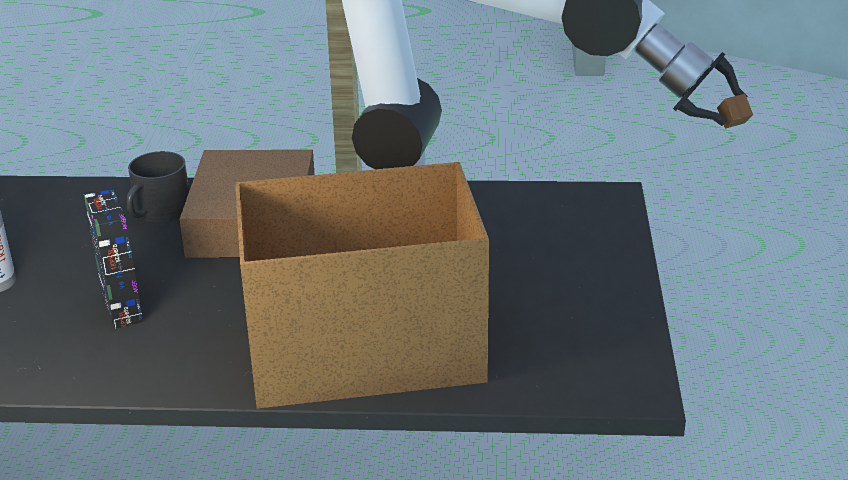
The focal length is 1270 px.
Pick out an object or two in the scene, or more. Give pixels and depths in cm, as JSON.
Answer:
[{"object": "mug", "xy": [157, 186], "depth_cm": 197.4}]

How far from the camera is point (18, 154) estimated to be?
3699 millimetres

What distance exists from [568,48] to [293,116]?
1006 millimetres

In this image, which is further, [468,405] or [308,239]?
[308,239]

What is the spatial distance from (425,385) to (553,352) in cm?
18.8

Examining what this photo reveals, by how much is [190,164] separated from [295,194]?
6.605 feet

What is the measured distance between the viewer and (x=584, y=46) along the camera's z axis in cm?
174.4

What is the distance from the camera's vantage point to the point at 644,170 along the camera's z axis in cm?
355.1

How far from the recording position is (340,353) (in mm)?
1591

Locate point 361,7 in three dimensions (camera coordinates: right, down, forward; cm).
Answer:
(-8.7, -32.3, 176.2)

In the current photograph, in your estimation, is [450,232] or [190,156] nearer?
[450,232]

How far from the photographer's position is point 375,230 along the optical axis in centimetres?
173.4

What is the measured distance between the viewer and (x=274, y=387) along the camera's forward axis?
160.3 cm

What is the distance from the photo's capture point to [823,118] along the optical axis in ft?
12.468

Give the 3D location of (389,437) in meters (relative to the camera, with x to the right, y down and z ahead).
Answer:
(-0.071, 0.408, 2.619)

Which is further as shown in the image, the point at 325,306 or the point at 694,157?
the point at 694,157

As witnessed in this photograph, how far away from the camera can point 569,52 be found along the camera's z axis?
13.916 ft

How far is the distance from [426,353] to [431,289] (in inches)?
3.86
